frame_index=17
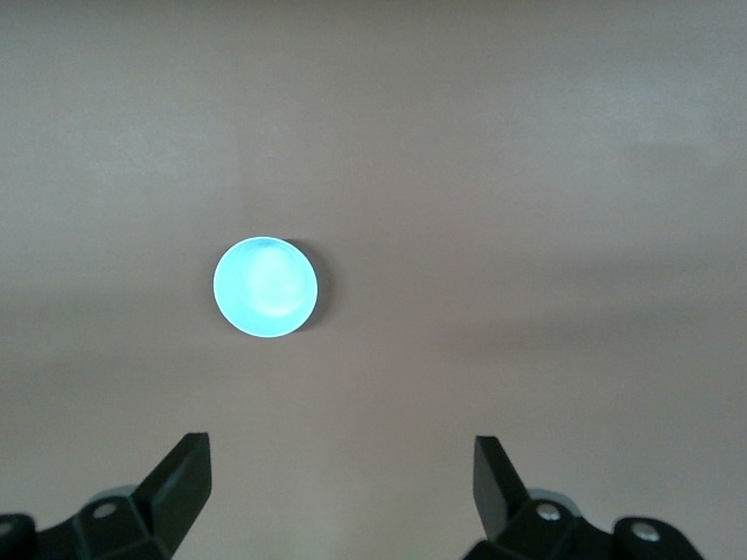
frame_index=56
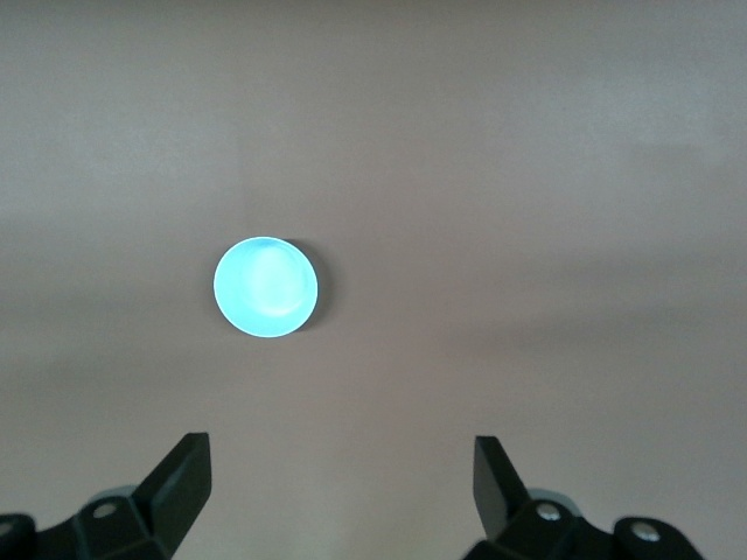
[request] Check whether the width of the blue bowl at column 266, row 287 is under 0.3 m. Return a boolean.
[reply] true
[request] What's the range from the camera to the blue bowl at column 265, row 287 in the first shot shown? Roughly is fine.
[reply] approximately 0.56 m
